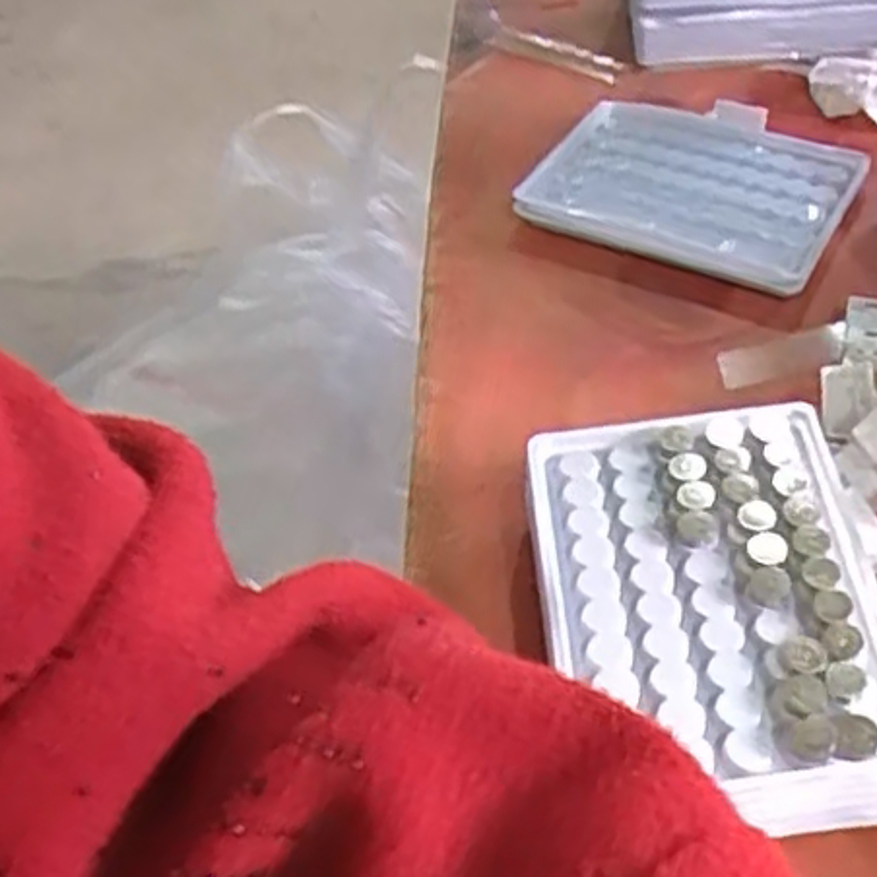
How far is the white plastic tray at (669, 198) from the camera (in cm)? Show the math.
Endpoints: (554, 147), (836, 230)
Actual size ≈ 12.8 cm
Size in pixels = √((836 - 554)² + (230 - 147)²) = 294 px
Focal length ≈ 1170 px
Distance from the camera = focal length · actual size / size in pixels = 1170 · 12.8 / 294 = 50.9 cm
